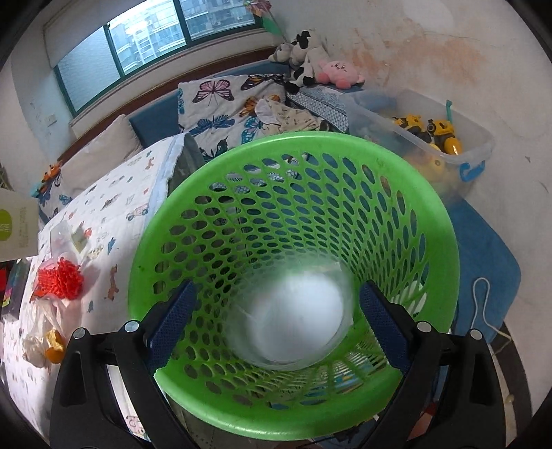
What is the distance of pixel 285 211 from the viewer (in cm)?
29.2

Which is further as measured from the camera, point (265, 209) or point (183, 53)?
point (183, 53)

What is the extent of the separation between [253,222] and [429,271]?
0.744ft

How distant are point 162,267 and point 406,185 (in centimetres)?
23.6

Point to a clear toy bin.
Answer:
(431,138)

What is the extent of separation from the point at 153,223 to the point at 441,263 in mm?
252

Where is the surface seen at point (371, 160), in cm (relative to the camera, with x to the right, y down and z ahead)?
(8.7, -5.8, 17.8)

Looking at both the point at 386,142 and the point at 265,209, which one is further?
the point at 386,142

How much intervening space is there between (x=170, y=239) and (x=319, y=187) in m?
0.182

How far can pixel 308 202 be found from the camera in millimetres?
276

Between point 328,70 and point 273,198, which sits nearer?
point 273,198

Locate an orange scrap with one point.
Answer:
[55, 344]

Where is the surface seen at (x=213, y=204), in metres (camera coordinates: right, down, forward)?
(-0.077, -0.022, 0.246)

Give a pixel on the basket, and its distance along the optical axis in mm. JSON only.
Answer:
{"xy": [297, 152], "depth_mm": 227}

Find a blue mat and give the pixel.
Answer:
[483,252]

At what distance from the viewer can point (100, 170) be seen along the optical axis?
2.810ft

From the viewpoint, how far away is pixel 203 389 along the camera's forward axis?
104 mm

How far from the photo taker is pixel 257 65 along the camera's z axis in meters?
0.976

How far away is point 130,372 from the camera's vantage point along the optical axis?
4.1 centimetres

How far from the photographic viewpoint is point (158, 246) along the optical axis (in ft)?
0.630

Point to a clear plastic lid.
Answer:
(297,314)

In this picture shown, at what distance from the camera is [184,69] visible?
4.271 feet
